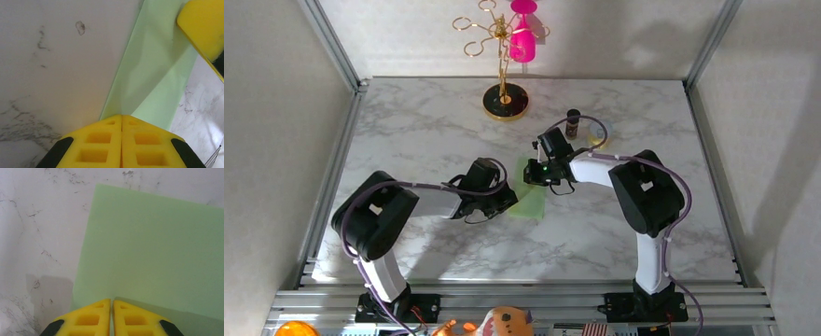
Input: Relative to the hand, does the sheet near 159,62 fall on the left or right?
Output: right
